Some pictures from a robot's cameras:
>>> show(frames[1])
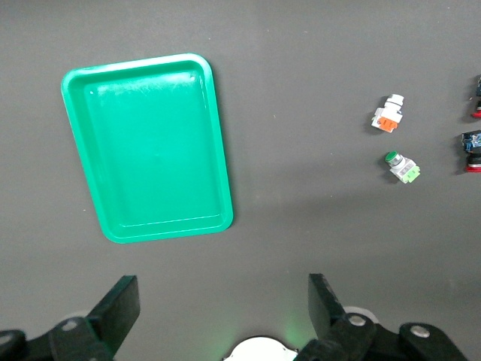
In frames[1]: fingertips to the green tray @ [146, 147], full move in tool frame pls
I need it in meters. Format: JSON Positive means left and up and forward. {"left_m": 0.173, "up_m": 0.097, "forward_m": 0.400}
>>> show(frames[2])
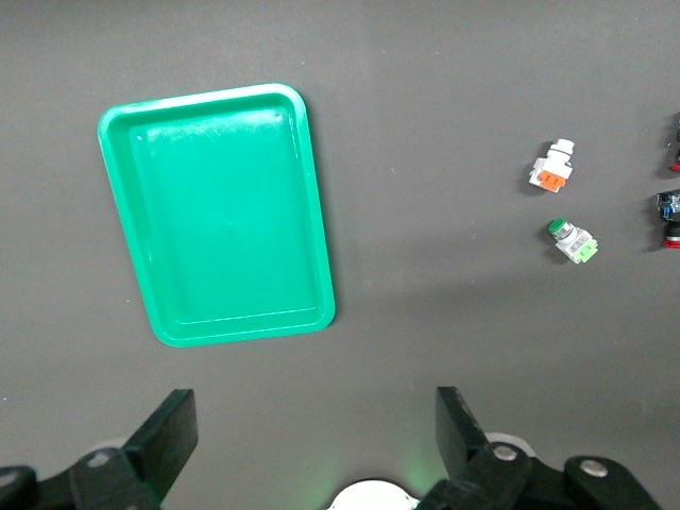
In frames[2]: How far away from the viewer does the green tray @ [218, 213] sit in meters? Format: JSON {"answer_m": 0.564}
